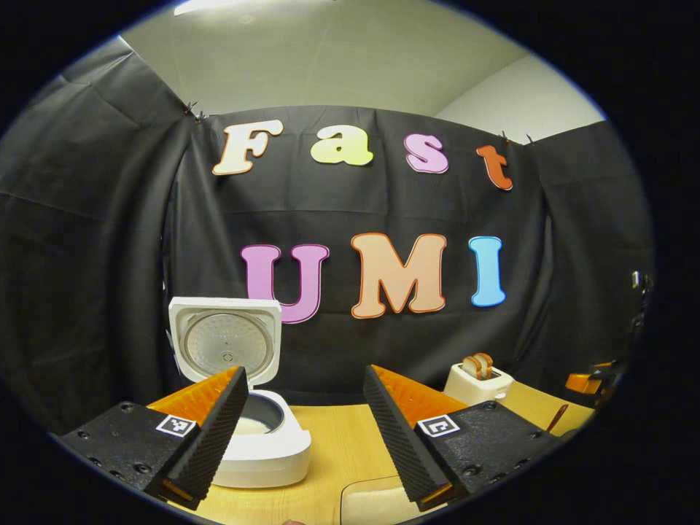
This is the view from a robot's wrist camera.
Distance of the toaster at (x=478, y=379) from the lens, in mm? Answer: About 595 mm.
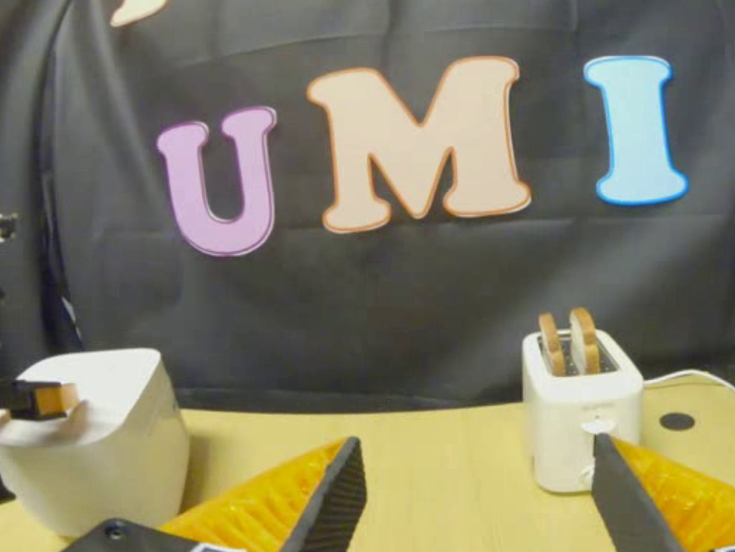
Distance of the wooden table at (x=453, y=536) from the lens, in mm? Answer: About 428 mm.
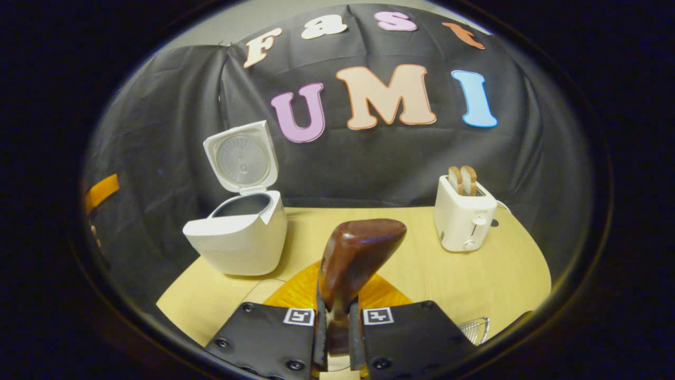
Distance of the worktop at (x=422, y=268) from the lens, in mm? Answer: About 339 mm.
